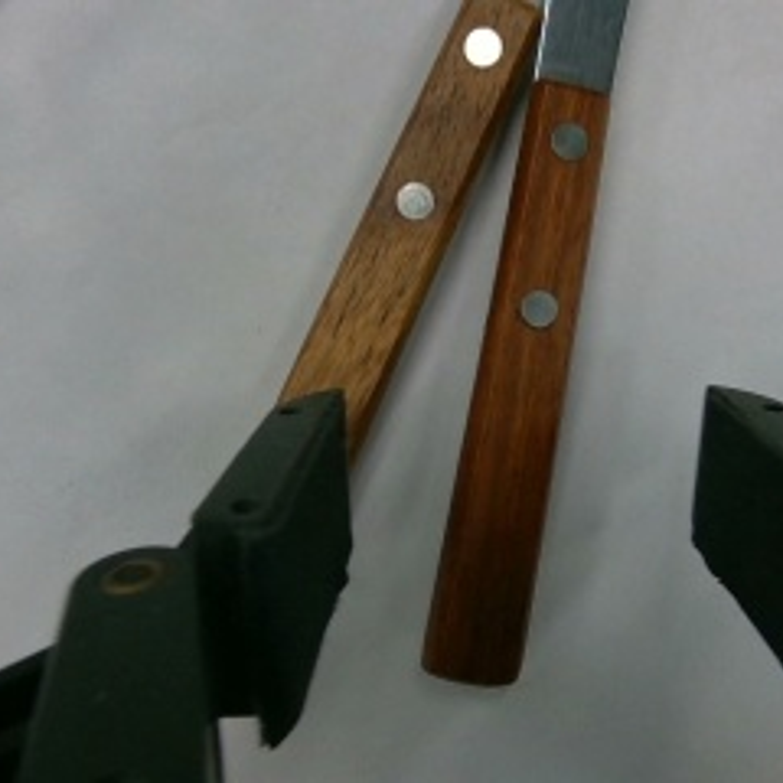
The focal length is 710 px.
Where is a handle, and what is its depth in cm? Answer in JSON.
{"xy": [484, 595], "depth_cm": 11.3}
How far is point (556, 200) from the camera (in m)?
0.113
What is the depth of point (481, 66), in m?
0.116
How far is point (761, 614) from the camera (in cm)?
8.2
